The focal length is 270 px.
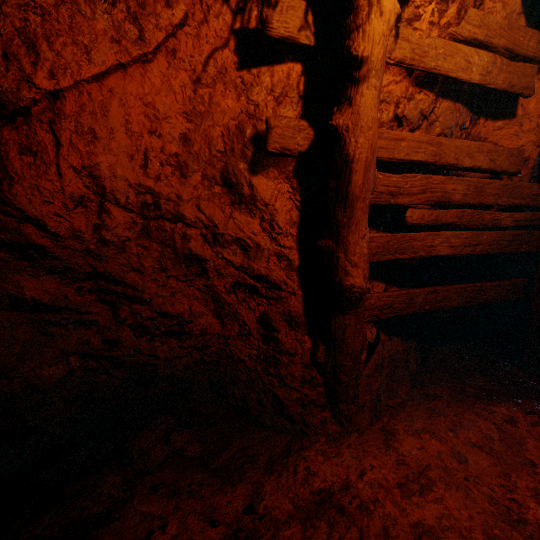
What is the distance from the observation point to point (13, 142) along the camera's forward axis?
1560 millimetres

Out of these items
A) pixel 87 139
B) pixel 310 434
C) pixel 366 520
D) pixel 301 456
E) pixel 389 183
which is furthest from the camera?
pixel 389 183

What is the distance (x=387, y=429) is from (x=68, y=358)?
8.30 feet

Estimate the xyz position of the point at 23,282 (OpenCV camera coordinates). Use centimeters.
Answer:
(-167, 8, 183)

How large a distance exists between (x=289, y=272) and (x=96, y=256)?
1.43 meters

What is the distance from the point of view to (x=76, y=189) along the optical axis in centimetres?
170

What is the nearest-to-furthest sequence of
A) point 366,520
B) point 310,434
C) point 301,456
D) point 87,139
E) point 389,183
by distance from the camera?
point 366,520 → point 87,139 → point 301,456 → point 310,434 → point 389,183

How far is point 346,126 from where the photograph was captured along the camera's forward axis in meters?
1.67

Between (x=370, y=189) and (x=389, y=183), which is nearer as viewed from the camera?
(x=370, y=189)

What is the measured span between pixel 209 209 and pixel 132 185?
55 centimetres

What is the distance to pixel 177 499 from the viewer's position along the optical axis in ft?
5.45

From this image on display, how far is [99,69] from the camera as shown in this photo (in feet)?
5.59

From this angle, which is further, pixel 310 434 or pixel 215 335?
pixel 215 335

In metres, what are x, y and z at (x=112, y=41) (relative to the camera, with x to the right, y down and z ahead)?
(-1.01, -1.47, 1.73)

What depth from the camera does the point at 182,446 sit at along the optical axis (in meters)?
1.96

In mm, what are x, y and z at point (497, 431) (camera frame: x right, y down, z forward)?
(1842, 1309, 2188)

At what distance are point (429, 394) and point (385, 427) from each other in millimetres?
820

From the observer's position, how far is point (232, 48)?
192 cm

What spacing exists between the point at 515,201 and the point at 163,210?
3.38 metres

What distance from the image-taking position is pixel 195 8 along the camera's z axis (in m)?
1.86

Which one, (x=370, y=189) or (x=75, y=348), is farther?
(x=75, y=348)

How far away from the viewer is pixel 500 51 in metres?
2.35

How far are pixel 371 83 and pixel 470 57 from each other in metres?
1.36
